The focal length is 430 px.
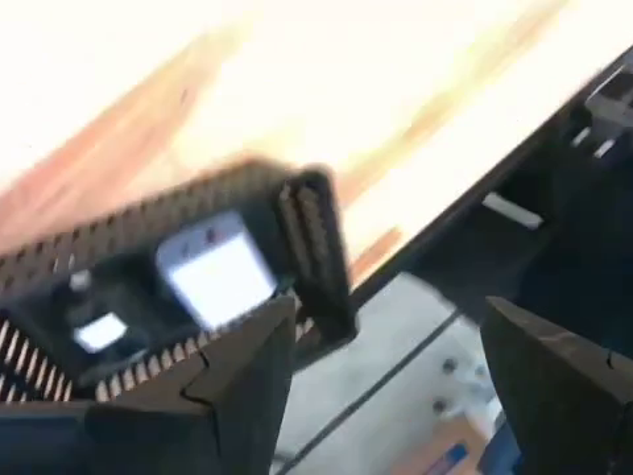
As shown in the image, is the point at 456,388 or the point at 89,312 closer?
the point at 89,312

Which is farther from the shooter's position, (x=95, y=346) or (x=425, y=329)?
(x=425, y=329)

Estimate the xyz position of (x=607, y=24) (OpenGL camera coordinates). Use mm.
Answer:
(200, 147, -277)

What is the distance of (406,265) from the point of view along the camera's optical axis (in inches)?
12.64

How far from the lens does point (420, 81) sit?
0.23m

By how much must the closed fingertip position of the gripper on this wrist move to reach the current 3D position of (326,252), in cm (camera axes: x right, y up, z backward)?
(-1.4, 1.3, -9.5)

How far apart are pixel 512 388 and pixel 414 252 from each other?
0.23m

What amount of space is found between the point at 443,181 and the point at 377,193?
0.06 metres

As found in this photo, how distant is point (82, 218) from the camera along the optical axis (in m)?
0.20

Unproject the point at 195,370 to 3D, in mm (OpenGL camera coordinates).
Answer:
(-19, -21, -68)

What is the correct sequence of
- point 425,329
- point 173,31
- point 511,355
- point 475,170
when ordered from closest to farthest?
point 511,355
point 173,31
point 475,170
point 425,329

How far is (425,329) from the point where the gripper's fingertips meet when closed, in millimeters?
1414

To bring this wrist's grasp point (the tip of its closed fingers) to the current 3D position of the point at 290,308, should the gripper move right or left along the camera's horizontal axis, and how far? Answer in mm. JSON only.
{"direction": "left", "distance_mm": 25}

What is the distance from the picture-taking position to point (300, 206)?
0.638 ft

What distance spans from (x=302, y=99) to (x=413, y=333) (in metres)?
1.32

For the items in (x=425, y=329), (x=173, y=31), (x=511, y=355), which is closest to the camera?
(x=511, y=355)

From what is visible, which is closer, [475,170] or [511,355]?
[511,355]

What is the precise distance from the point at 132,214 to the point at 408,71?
0.15 meters

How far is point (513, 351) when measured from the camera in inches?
3.35

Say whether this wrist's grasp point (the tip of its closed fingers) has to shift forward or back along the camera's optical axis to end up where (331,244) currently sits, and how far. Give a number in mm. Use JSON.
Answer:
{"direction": "forward", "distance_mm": 90}

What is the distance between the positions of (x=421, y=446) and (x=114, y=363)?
72.13 inches

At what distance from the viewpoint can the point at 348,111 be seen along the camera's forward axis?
0.741 ft

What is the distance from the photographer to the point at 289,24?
0.619ft

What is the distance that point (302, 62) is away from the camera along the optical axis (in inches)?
7.88

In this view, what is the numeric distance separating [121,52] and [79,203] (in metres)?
0.07

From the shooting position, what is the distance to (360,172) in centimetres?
25.1

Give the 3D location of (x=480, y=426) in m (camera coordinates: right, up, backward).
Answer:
(0.673, -0.776, -1.683)
